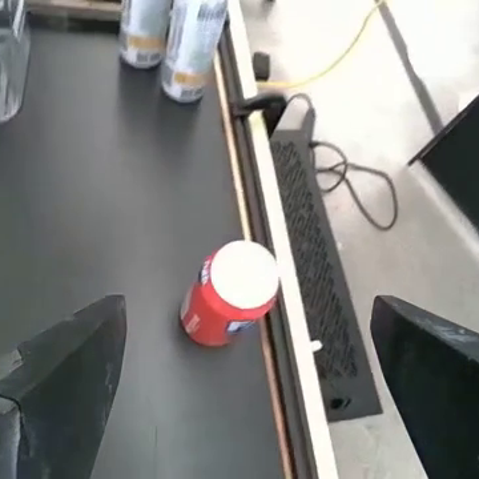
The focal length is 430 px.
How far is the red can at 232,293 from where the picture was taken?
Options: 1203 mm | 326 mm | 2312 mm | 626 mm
326 mm
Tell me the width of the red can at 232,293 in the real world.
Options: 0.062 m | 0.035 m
0.062 m
